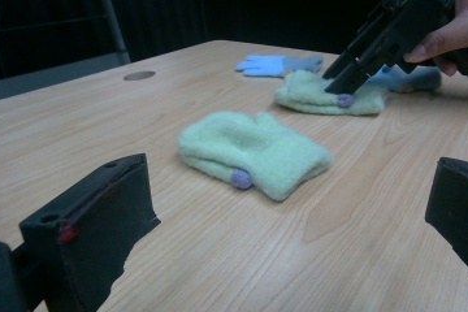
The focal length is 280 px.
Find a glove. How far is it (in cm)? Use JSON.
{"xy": [259, 65], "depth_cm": 42.9}
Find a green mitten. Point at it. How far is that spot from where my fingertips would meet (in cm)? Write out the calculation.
Where the fingertips would meet: pixel (286, 174), depth ≈ 11.4 cm
Green mitten: pixel (247, 151), depth ≈ 21.1 cm
Forward = object depth - fingertip depth = 21.1 - 11.4 = 9.7 cm
Right of the fingertips ≈ -2.1 cm
Down from the fingertips ≈ -1.1 cm
Distance = √(forward² + right² + down²) = √(9.7² + (-2.1)² + (-1.1)²) = 10.0 cm
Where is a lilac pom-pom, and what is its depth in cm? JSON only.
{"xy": [241, 178], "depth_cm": 19.8}
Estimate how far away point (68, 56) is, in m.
1.240
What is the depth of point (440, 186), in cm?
8.5
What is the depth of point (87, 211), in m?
0.062
